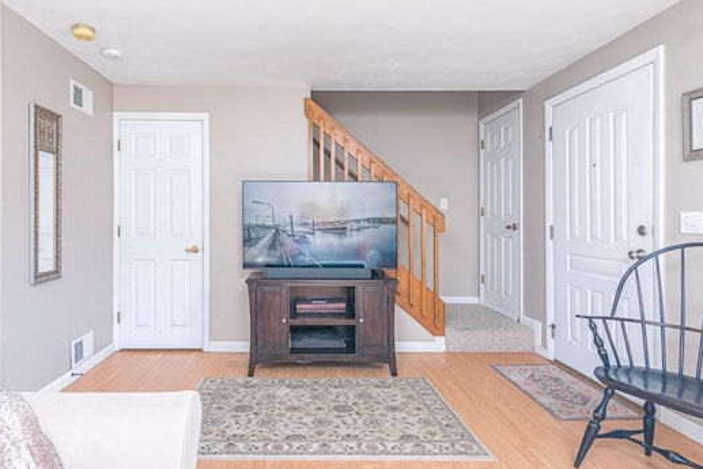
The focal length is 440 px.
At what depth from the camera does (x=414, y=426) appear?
8.10 feet

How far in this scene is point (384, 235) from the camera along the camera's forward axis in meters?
3.40

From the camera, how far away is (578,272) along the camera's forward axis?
323cm

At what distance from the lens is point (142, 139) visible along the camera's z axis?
3615 mm

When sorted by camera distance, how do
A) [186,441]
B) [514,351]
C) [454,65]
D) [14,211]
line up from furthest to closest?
1. [514,351]
2. [454,65]
3. [14,211]
4. [186,441]

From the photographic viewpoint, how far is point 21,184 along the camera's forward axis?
2.37 meters

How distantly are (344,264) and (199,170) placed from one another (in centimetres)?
147

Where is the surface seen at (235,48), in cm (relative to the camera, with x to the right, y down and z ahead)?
(-76, -122, 280)

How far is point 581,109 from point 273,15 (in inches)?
86.8

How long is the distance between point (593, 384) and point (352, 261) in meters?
1.85

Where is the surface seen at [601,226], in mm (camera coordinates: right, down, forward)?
(1639, -58, 2959)

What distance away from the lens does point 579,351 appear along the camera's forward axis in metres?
3.27

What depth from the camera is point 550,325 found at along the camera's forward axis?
3614 mm

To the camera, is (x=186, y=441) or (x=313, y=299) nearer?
(x=186, y=441)

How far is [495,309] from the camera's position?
454 cm

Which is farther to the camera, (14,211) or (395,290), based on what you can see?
(395,290)

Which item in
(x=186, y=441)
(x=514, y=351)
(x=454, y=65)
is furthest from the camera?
(x=514, y=351)

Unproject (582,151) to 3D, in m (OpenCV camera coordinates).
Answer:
(1.61, -0.58, 3.11)

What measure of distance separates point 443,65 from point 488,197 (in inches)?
73.1

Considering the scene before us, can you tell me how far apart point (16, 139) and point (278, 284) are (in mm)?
1811

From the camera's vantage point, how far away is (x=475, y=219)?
4.90 meters

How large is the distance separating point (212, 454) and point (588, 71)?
3.28 metres

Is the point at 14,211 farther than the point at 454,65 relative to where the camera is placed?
No
